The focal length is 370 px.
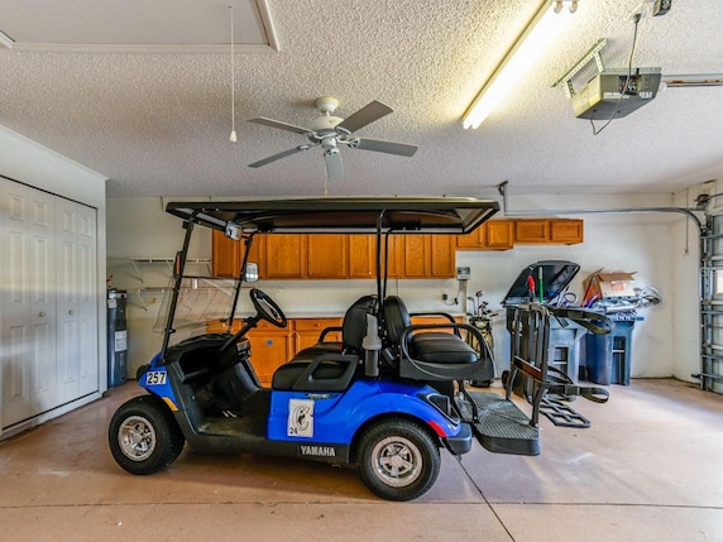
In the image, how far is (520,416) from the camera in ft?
8.85

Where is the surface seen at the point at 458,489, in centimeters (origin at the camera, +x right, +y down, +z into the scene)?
(64, 146, 249)

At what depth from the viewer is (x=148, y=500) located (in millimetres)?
2308

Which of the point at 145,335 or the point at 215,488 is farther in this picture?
the point at 145,335

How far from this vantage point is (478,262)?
19.0 ft

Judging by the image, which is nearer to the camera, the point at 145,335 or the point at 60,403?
the point at 60,403

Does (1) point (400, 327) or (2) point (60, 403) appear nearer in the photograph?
(1) point (400, 327)

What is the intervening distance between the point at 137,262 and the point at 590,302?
6741 mm

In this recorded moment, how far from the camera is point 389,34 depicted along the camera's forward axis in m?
2.09

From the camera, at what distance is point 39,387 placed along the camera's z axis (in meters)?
3.58

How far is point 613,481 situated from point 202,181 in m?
5.15

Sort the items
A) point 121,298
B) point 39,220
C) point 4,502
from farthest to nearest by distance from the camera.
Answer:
point 121,298 > point 39,220 > point 4,502

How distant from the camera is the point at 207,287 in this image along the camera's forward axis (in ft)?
18.5

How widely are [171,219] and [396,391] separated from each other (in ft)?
15.5

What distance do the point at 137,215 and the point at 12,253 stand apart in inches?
96.1

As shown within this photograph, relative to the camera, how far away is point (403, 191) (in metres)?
5.61

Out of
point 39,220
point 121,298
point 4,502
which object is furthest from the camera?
point 121,298

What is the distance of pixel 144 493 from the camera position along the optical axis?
2390 millimetres

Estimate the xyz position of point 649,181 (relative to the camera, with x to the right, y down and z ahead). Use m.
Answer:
(3.82, -1.20, 5.01)

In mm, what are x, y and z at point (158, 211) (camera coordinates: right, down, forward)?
(-3098, -909, 5619)

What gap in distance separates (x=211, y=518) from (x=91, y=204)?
155 inches

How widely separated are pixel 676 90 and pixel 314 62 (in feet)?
8.50

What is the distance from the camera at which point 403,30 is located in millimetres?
2055
